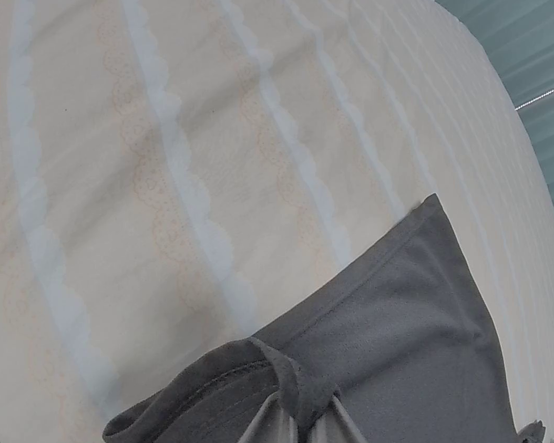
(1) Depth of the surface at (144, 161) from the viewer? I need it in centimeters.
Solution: 13.5 cm
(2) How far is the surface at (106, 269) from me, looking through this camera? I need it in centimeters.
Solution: 11.3 cm
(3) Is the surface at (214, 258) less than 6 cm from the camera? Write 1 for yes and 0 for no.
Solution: 0
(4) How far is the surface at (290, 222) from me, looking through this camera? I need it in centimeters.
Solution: 16.5 cm
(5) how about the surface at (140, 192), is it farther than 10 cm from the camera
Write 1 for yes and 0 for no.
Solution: 1
